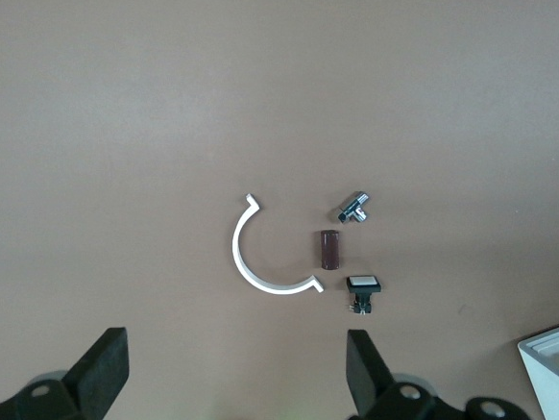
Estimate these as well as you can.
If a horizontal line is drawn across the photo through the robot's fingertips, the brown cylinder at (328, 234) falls above it.
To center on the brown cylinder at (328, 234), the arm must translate right.
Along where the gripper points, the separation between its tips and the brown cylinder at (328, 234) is 432 mm.
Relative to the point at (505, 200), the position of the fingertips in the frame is lower.
